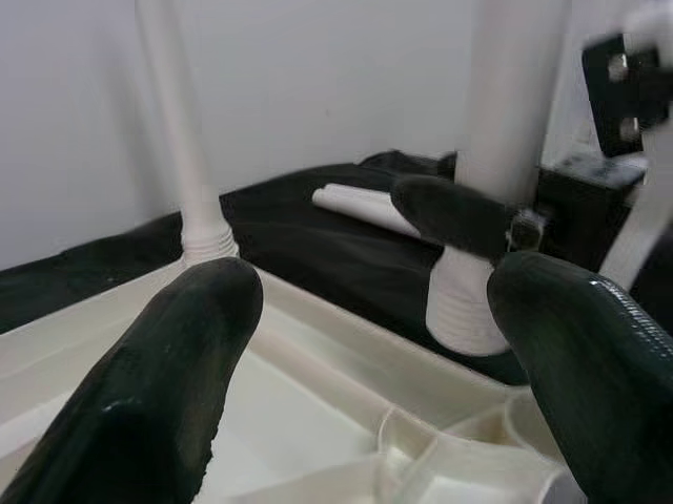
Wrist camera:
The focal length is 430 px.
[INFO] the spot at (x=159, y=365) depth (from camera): 6.0 cm
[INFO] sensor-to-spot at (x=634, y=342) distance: 6.2 cm
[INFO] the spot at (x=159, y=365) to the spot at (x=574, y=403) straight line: 6.7 cm
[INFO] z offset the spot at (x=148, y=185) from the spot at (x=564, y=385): 44.0 cm
